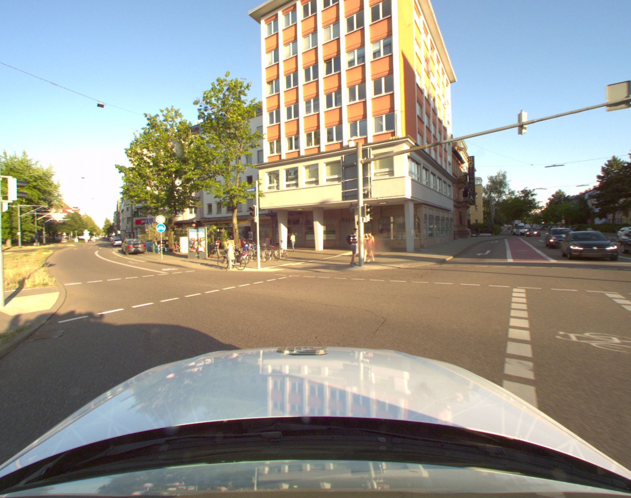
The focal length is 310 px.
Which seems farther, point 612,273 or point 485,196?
point 485,196

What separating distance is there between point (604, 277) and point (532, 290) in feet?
13.4

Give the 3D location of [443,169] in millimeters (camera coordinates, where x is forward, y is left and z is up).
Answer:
(33098, -13539, 8419)

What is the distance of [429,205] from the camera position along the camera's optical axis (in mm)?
29990

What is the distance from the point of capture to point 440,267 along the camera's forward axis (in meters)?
14.7

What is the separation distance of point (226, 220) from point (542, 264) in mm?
34228

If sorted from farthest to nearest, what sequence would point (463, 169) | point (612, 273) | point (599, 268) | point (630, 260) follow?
1. point (463, 169)
2. point (630, 260)
3. point (599, 268)
4. point (612, 273)

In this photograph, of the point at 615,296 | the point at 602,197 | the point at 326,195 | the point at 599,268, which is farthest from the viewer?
the point at 602,197

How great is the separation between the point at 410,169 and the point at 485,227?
4291 centimetres

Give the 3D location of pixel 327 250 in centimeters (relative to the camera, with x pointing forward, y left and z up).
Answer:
(2773, -96, -10)

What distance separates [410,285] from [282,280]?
438cm

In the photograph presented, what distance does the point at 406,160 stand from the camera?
2204 cm

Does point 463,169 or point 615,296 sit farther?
point 463,169

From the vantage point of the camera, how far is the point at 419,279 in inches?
419

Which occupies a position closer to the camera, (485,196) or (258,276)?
(258,276)

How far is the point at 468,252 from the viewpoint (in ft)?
81.2

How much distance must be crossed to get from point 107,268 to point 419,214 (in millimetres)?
24155

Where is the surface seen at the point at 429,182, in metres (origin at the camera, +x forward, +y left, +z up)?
(29.14, -10.54, 6.26)

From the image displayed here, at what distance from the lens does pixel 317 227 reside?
2838 cm

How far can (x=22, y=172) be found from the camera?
46.8 m

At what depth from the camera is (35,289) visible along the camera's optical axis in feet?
31.0

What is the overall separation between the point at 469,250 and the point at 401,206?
6.73 meters

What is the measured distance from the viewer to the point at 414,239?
978 inches
